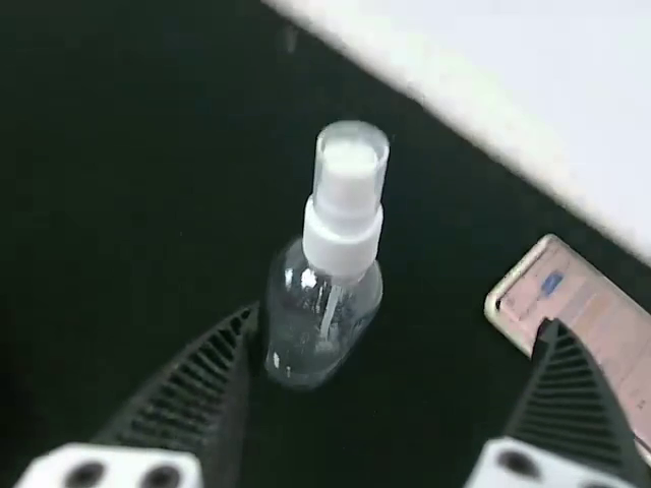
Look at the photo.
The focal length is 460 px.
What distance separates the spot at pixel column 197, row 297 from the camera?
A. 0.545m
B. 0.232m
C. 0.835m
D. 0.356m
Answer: B
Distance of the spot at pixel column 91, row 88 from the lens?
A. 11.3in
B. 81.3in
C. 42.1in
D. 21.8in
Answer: A
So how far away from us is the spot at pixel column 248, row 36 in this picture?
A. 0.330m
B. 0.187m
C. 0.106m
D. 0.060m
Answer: A
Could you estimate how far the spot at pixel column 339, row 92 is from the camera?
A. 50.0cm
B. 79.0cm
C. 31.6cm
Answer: C
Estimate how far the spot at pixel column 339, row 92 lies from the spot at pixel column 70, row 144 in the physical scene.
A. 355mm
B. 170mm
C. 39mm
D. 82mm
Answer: B
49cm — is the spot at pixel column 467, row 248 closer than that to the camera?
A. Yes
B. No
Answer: A
